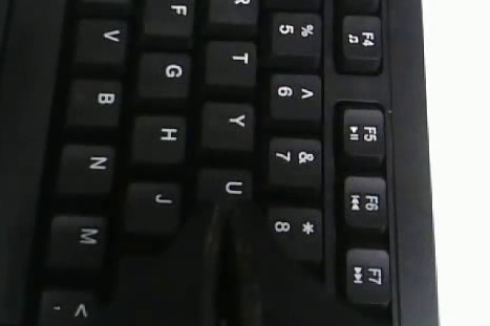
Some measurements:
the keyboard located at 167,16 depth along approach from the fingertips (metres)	0.051
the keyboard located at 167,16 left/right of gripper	left
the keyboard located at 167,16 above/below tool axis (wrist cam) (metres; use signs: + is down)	-0.049
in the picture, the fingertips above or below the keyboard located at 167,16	below
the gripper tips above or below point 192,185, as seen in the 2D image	below
